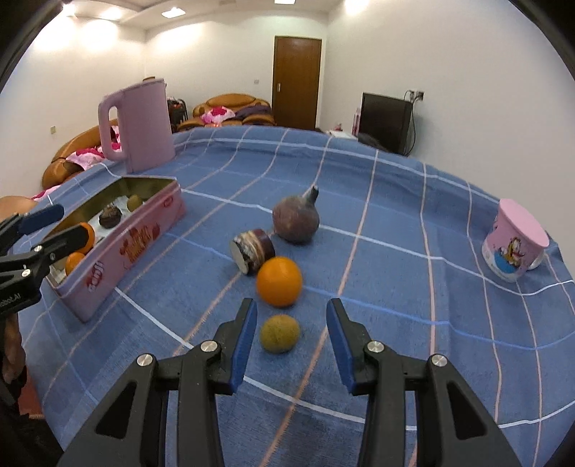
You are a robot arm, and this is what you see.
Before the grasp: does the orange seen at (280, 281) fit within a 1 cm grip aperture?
no

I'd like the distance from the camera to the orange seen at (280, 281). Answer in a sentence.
The z-distance from the camera to the orange seen at (280, 281) is 15.8 cm.

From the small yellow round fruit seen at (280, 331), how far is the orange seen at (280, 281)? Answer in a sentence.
The small yellow round fruit seen at (280, 331) and the orange seen at (280, 281) sit about 3.8 cm from each other.

